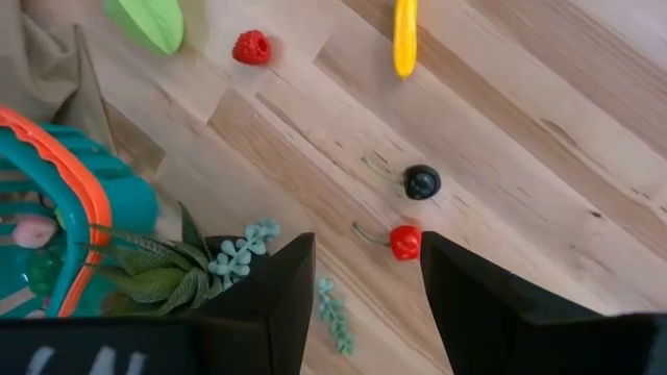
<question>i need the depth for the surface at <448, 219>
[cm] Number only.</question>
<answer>23.8</answer>
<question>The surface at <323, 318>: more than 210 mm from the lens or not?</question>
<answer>Yes</answer>
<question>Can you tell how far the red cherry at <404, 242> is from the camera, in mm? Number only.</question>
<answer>236</answer>
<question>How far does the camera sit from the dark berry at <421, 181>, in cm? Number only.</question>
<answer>21.8</answer>
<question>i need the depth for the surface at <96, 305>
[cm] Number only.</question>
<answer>23.6</answer>
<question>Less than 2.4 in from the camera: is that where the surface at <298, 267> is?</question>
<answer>No</answer>
